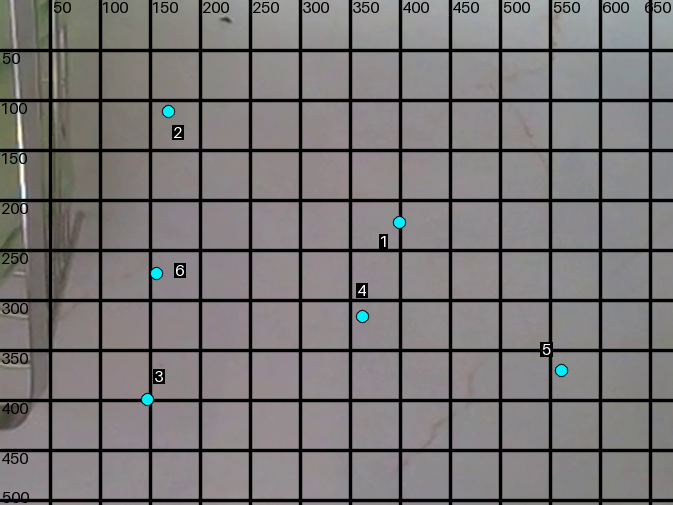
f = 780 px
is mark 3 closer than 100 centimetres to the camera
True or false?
True.
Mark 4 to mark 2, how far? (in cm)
14.1 centimetres.
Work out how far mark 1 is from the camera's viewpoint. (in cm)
36.8 centimetres.
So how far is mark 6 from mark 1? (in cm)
12.3 centimetres.
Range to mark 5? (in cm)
41.2 centimetres.
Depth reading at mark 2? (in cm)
33.9 centimetres.
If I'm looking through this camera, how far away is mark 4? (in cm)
39.7 centimetres.
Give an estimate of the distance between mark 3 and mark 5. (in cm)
22.1 centimetres.
